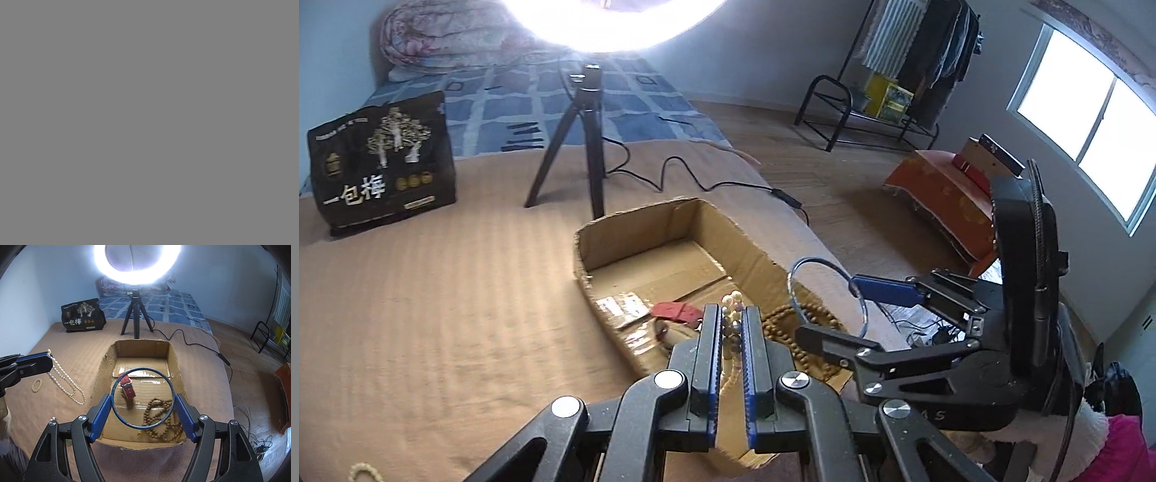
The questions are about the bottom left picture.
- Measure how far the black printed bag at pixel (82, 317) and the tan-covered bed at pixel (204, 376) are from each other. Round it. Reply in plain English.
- 0.55 metres
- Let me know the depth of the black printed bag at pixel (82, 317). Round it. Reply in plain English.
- 0.44 metres from the camera.
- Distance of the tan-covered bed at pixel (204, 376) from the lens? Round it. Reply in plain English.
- Roughly 0.30 metres from the viewpoint.
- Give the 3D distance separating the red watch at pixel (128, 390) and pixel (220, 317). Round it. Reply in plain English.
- It's about 1.76 metres.
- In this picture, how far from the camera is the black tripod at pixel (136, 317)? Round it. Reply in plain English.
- I'd estimate 0.34 metres.
